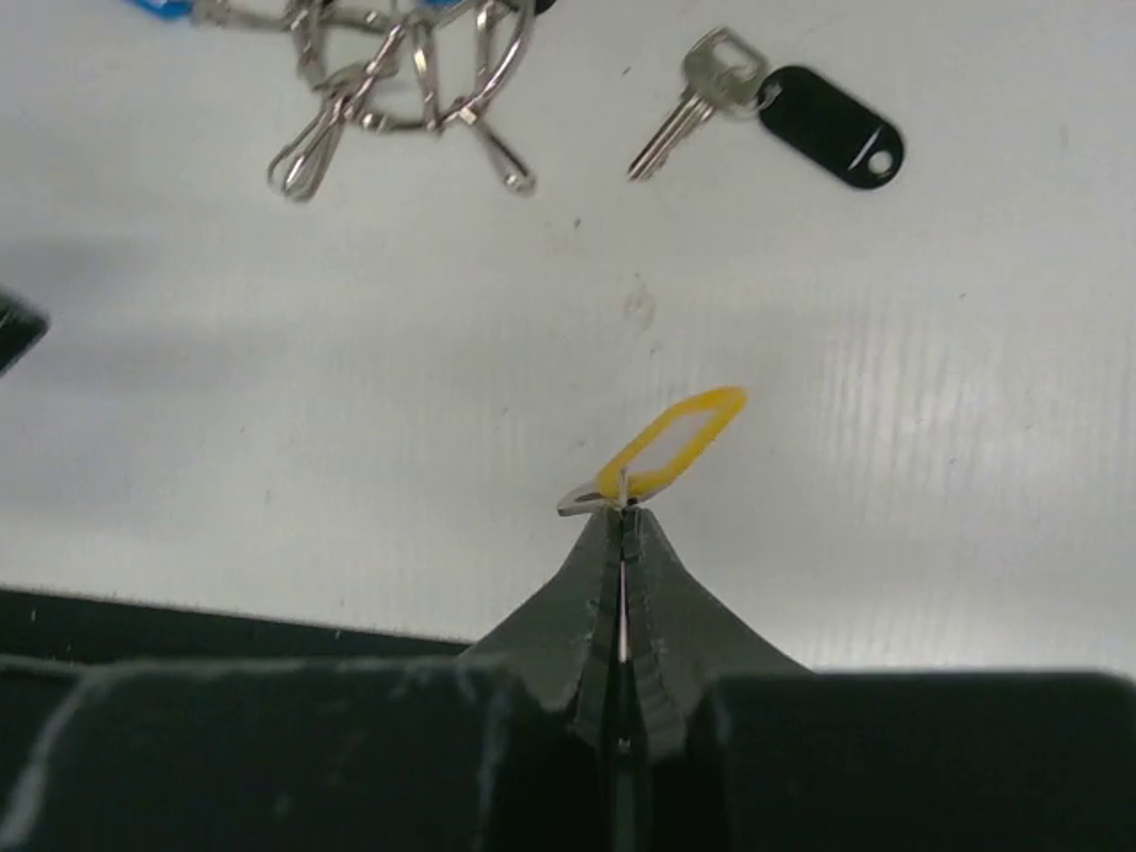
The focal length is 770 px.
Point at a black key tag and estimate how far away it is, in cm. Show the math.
Pixel: (813, 114)
Edge pixels: (764, 84), (897, 172)
Span in pixels = √((897 − 764)² + (172 − 84)²) = 159 px
Physical span ≈ 4.8 cm
Depth = focal length × physical span ÷ span in pixels = 770 × 4.8 ÷ 159 = 23.2 cm
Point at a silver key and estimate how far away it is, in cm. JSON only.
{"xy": [719, 84], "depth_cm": 23.4}
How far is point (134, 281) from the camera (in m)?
0.272
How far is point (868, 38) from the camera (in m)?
0.227
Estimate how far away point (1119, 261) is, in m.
0.219
